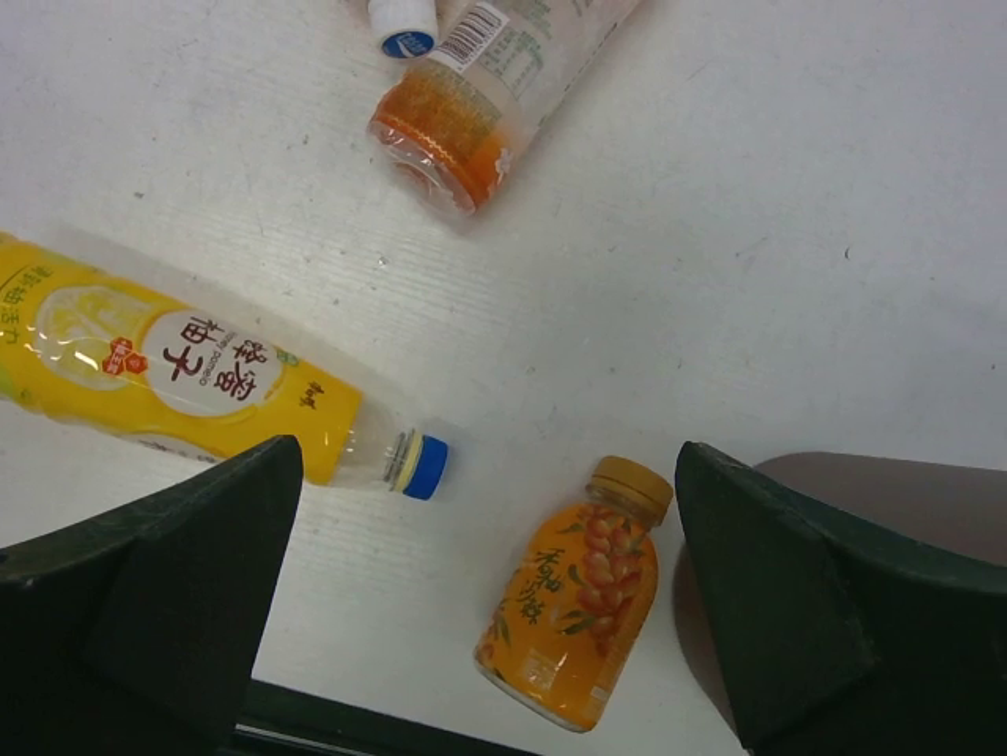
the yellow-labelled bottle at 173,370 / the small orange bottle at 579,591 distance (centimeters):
19.3
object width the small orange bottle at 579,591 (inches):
2.4
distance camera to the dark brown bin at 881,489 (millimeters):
250
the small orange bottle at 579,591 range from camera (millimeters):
267
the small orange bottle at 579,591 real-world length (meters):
0.116
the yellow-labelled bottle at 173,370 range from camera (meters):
0.251
